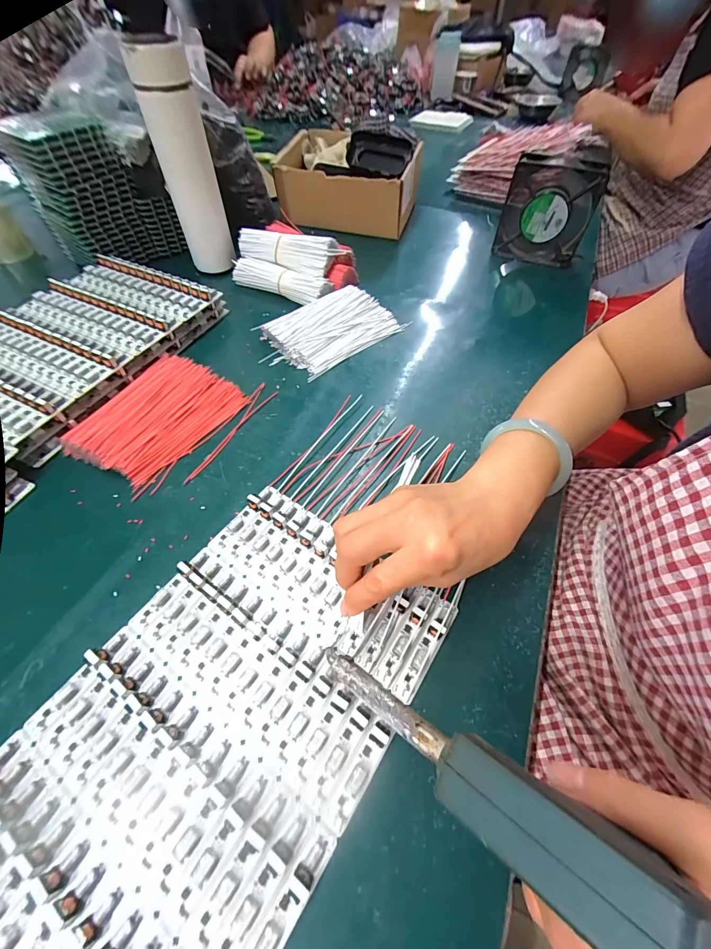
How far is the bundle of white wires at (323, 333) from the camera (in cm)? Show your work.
Edges: (279, 357), (379, 301)
Real size ~ 14.4 cm
Apparent size = sqrt((379 - 279)**2 + (357 - 301)**2) = 115 px
Focal length ~ 360 px
Distance from the camera = focal length * real size / apparent size = 360 * 14.4 / 115 = 45.1 cm
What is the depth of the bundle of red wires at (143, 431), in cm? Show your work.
Edges: (61, 443), (249, 401)
Real size ~ 19.5 cm
Apparent size = sqrt((249 - 61)**2 + (443 - 401)**2) = 193 px
Distance from the camera = focal length * real size / apparent size = 360 * 19.5 / 193 = 36.4 cm
